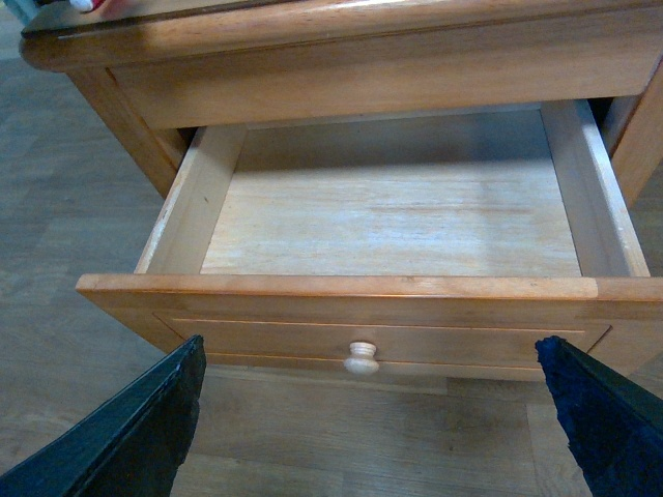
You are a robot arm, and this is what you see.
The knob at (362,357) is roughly 1.9 cm across.
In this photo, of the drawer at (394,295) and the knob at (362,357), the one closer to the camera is the drawer.
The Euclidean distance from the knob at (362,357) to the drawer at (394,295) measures 7.3 cm.
